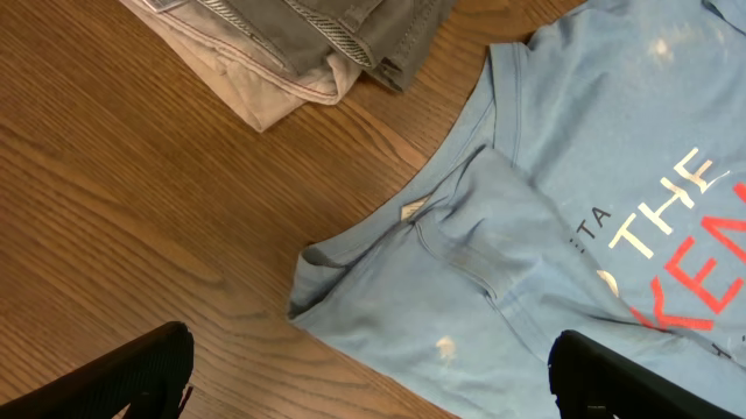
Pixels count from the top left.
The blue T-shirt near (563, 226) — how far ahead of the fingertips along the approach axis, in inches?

approximately 6.7 inches

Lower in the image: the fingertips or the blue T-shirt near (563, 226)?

the fingertips

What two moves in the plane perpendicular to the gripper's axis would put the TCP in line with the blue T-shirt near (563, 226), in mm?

right by 138 millimetres, down by 59 millimetres

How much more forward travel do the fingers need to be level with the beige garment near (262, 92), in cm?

approximately 18.6 centimetres

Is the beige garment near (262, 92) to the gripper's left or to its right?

left

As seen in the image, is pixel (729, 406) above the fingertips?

no

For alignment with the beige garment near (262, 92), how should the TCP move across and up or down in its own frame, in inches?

left by 2.9 inches, up by 1.3 inches

